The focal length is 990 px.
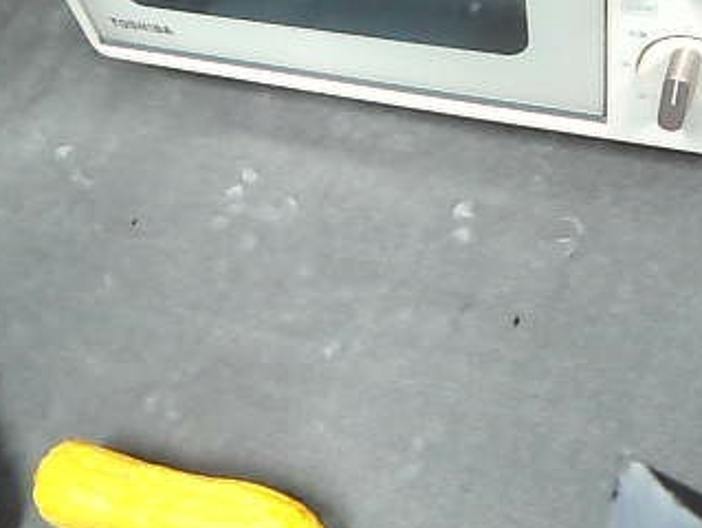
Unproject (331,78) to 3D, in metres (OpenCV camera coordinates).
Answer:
(-0.011, -0.097, 0.521)

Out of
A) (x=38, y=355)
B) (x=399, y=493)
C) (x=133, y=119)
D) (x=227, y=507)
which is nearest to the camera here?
(x=227, y=507)

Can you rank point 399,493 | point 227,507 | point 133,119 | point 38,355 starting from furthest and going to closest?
point 133,119 > point 38,355 > point 399,493 > point 227,507

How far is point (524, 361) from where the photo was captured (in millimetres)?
450

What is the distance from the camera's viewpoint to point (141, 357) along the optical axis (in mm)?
491

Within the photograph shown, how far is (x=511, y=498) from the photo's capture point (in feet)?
1.369

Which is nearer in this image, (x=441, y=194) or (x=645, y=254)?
(x=645, y=254)

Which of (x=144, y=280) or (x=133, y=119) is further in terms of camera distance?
(x=133, y=119)

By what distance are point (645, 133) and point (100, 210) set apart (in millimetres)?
289

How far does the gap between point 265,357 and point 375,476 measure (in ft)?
0.273

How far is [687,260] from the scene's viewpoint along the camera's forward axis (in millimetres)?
463

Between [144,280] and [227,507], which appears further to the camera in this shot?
[144,280]

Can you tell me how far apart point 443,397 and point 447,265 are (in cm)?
7.1

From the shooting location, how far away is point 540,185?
502mm

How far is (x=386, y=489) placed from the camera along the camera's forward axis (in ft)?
1.408

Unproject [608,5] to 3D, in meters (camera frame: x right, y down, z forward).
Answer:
(0.102, -0.103, 0.411)

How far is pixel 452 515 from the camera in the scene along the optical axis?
1.370ft

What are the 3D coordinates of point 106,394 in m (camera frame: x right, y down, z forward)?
(-0.121, 0.065, 0.483)

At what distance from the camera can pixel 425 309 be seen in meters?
0.475

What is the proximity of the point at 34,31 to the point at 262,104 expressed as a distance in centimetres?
18.8

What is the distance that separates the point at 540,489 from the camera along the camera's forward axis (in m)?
0.417

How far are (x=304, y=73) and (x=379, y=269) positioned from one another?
11.5 centimetres

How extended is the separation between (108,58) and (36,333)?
20.0cm
